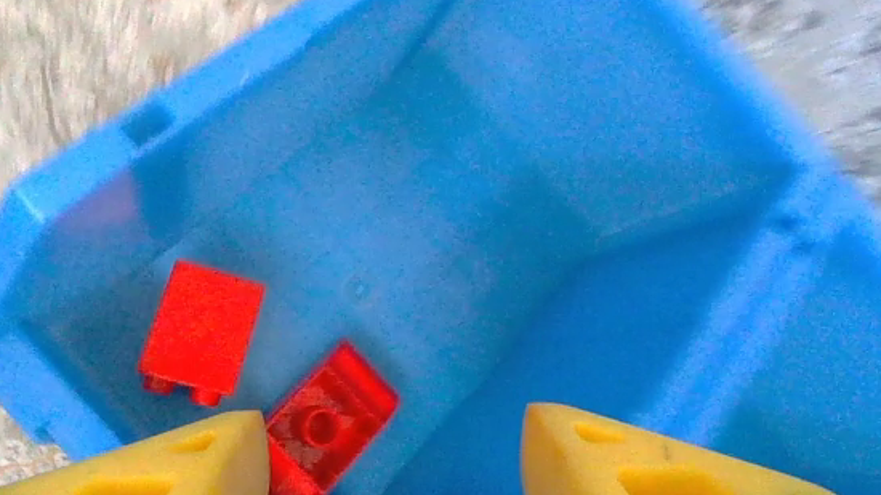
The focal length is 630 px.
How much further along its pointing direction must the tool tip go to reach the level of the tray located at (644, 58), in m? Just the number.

0.162

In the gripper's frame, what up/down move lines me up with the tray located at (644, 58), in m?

up by 0.021

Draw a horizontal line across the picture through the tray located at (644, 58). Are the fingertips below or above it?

below

